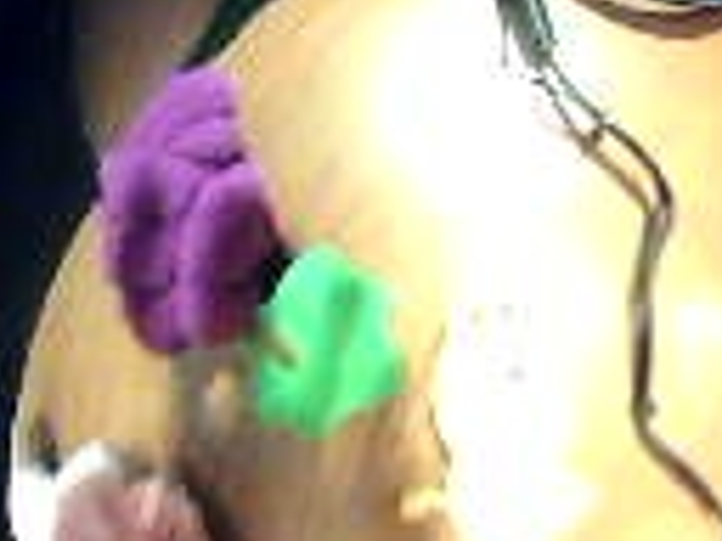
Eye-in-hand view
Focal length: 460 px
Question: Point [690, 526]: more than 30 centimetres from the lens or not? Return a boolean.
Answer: False

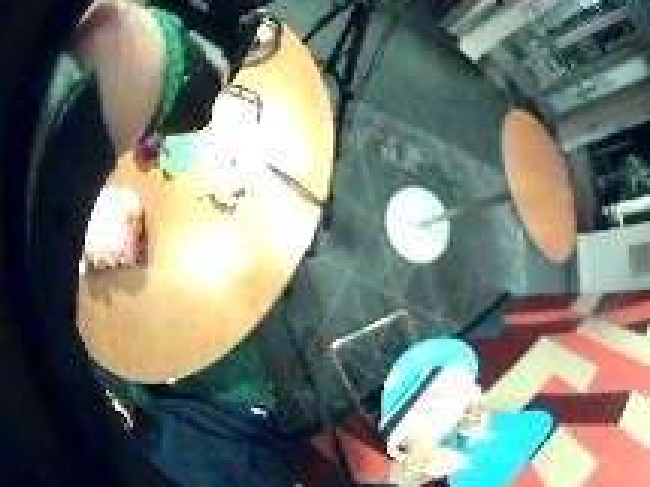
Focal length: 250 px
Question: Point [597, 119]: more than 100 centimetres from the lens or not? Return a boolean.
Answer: True

